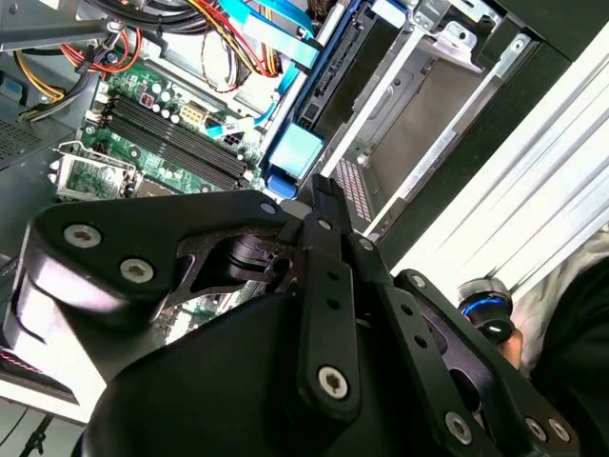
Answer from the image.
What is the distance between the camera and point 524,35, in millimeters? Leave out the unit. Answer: 171
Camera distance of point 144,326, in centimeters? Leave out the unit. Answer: 7
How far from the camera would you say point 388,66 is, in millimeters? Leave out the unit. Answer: 194
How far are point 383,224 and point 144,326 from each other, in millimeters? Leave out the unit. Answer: 171
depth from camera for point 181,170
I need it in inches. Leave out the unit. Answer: 15
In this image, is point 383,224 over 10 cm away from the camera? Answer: Yes
